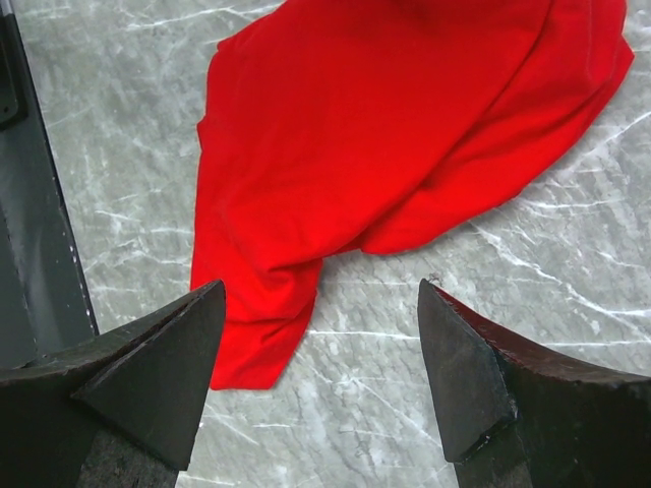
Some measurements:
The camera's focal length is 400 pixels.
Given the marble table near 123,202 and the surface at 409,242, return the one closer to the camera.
the surface at 409,242
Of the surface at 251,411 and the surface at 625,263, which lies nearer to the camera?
the surface at 625,263
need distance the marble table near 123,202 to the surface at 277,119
approximately 18cm
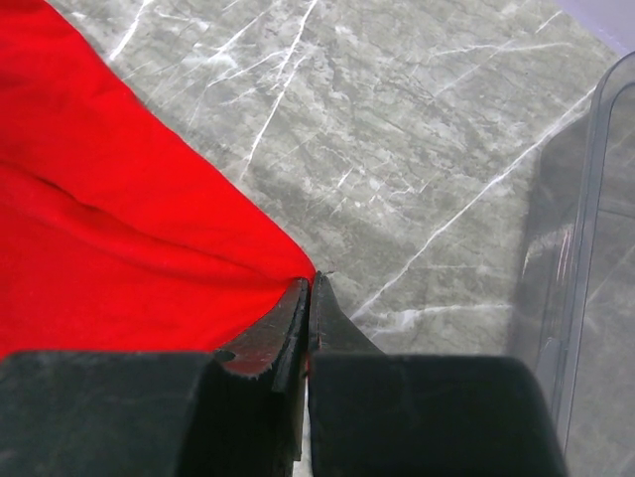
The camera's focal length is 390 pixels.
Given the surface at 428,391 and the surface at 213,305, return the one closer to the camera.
the surface at 428,391
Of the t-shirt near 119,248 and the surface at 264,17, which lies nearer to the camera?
the t-shirt near 119,248
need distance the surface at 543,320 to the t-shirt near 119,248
approximately 29cm
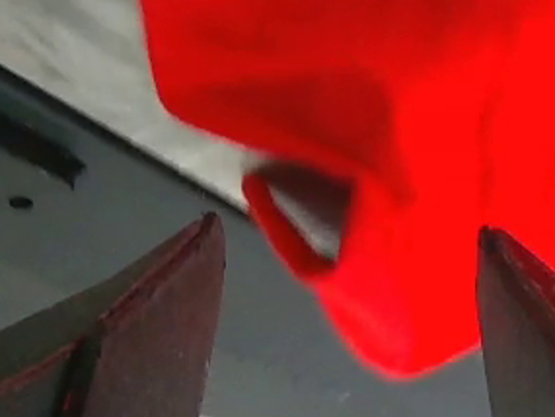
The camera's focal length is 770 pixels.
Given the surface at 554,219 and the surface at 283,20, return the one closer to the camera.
the surface at 283,20
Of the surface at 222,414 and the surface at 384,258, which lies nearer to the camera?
the surface at 384,258
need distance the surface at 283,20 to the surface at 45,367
approximately 11cm
